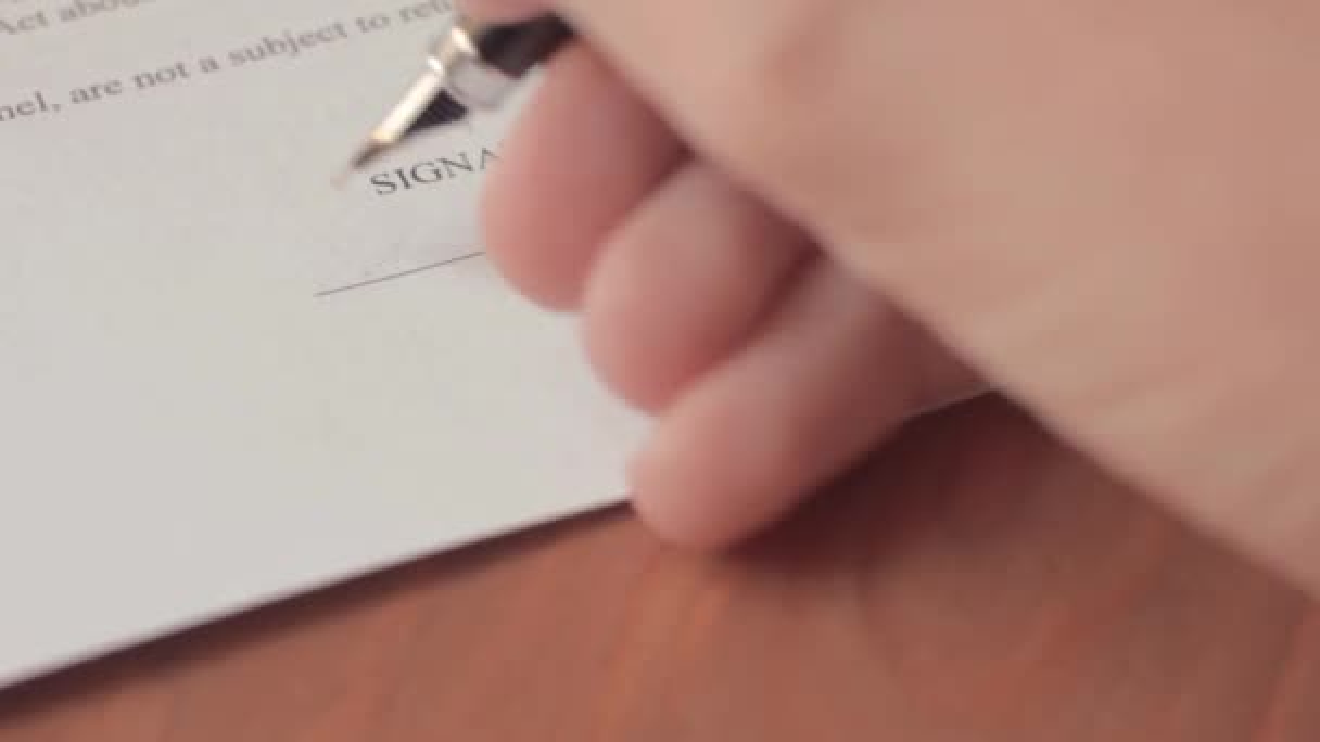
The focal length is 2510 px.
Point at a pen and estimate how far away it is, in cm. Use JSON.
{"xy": [465, 77], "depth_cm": 27.3}
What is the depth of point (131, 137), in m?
0.324
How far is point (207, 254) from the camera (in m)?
0.304
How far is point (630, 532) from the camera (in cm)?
27.7
